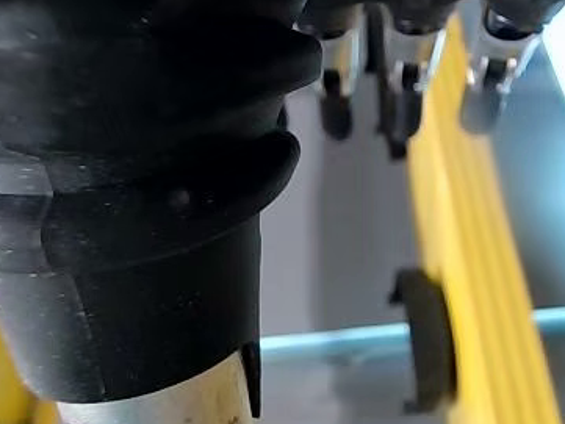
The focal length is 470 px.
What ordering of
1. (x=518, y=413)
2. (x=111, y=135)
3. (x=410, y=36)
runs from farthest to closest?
(x=518, y=413) → (x=410, y=36) → (x=111, y=135)

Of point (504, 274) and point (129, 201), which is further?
point (504, 274)

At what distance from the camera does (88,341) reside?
0.077 metres

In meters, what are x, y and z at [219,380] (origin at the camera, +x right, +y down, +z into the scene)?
(-0.011, 0.030, 0.089)

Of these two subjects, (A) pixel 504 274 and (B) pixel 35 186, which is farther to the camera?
(A) pixel 504 274

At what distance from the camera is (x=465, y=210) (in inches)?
19.41

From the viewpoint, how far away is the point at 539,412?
417 mm

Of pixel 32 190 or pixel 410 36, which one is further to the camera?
pixel 410 36

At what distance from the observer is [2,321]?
7.7 cm

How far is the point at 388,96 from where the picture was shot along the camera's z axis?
171 millimetres

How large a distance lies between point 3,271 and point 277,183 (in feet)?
0.125

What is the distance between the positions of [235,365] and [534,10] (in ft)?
0.346

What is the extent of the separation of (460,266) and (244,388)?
42.5 cm

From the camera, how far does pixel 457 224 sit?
19.14 inches

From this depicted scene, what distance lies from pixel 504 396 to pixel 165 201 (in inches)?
17.65

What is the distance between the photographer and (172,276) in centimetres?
7.5

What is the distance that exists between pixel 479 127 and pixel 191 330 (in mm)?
137

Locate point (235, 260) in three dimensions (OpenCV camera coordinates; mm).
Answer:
(-7, 8, 79)

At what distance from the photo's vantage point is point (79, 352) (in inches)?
3.06

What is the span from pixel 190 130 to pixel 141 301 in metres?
0.029

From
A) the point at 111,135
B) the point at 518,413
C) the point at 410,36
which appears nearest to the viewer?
the point at 111,135

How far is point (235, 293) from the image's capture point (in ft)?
0.271

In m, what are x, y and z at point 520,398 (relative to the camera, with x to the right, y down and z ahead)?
(0.216, 0.170, 0.420)
